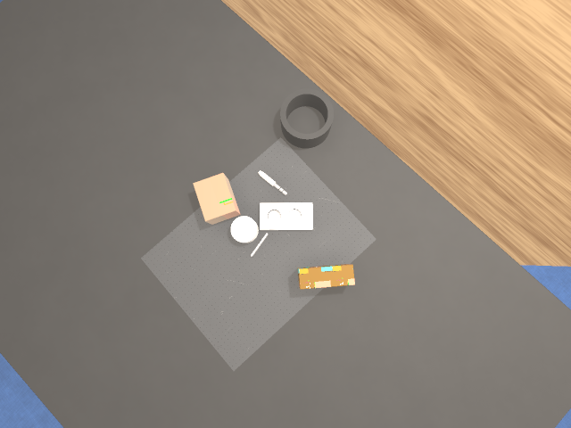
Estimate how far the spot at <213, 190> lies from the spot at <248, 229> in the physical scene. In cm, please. 9
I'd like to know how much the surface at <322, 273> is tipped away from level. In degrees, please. 0
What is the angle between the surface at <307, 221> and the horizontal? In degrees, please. 0
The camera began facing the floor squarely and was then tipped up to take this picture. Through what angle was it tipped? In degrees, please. 8
